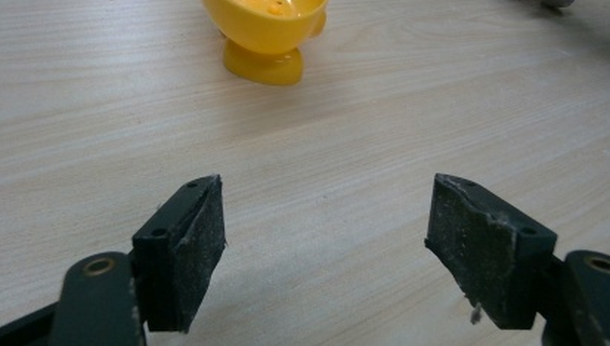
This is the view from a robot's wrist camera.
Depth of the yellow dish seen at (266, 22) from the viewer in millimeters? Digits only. 145
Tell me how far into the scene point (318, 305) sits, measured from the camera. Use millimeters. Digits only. 127
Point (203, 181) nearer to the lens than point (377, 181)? Yes.
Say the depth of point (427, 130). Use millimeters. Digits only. 202
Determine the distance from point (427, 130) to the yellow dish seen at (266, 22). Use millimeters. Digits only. 118
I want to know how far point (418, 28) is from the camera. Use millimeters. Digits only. 278
